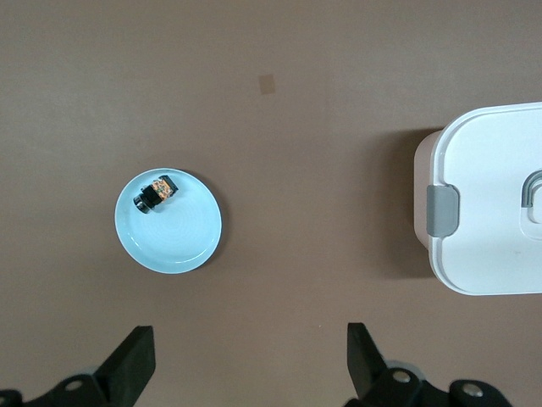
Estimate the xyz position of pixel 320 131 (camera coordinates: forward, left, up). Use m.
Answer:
(0.536, -0.076, 0.124)

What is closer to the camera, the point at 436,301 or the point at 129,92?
the point at 129,92

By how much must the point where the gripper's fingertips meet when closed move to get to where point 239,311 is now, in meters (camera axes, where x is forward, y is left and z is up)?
(0.439, 0.053, -0.129)

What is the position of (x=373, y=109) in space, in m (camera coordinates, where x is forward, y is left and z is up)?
(0.526, -0.160, 0.156)

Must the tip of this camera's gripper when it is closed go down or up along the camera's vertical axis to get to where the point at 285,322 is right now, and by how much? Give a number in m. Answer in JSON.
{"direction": "down", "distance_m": 0.150}

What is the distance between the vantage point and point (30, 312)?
62.0 cm

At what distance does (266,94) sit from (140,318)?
0.47m

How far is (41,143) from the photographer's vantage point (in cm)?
55.8

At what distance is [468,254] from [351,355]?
0.34 m

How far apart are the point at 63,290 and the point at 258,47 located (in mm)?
558

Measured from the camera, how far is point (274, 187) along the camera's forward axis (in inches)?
21.91

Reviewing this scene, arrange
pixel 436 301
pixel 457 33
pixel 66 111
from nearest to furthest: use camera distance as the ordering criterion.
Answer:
1. pixel 457 33
2. pixel 66 111
3. pixel 436 301

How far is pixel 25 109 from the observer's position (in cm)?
54.8

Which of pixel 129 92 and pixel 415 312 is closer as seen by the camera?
pixel 129 92

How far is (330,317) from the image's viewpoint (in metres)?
0.60

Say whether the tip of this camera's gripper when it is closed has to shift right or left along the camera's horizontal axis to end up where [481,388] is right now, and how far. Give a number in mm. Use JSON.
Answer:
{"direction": "right", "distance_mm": 70}

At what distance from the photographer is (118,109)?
54.2cm

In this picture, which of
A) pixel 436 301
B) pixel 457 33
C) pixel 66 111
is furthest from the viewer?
pixel 436 301

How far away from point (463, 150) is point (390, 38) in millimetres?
230

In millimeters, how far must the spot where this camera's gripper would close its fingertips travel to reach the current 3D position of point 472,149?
357

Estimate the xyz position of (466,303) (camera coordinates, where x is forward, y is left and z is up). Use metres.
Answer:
(0.581, -0.344, -0.171)

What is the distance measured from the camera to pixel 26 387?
65.2cm

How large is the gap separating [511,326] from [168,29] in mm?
777

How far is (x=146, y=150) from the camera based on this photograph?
55.4cm

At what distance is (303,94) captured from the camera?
1.724 feet

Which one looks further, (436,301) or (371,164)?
(436,301)

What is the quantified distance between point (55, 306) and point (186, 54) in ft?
1.71
